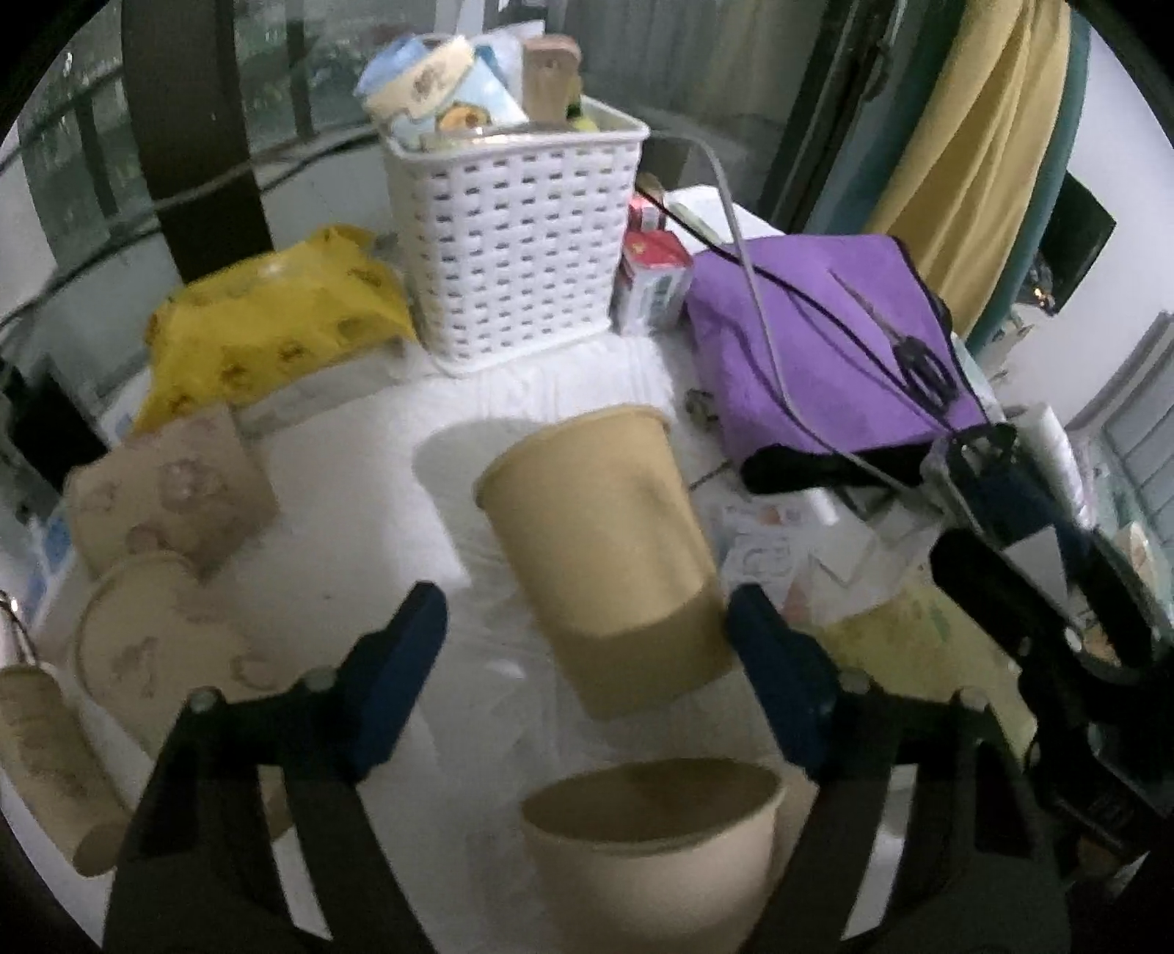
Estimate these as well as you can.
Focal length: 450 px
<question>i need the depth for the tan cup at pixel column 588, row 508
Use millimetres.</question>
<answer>118 mm</answer>
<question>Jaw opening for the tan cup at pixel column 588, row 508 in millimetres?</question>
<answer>54 mm</answer>
